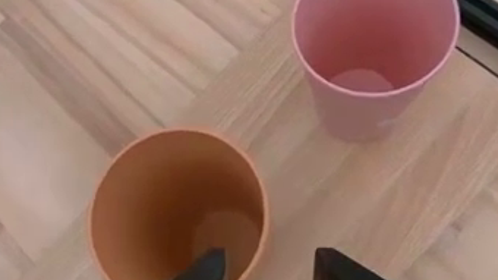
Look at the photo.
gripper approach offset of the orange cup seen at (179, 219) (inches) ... 7.3
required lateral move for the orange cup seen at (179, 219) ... left
